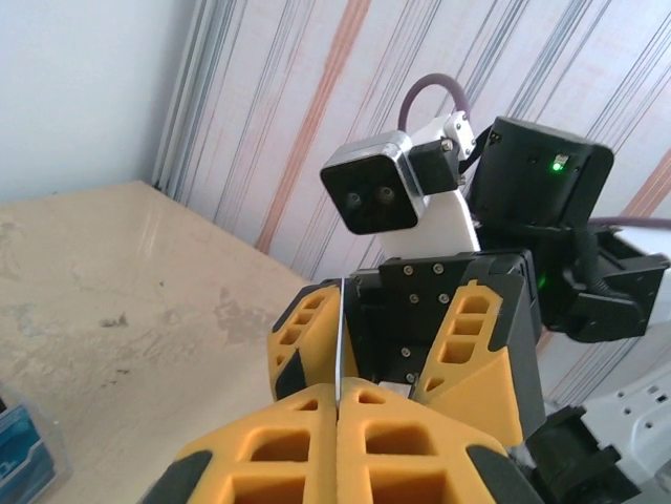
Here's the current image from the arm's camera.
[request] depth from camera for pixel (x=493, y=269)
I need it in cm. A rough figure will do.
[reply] 17 centimetres.
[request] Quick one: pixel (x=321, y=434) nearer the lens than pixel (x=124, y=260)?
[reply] Yep.
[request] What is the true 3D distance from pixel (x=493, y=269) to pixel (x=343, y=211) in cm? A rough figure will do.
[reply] 8 centimetres.
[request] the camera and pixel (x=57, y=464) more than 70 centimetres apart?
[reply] Nope.
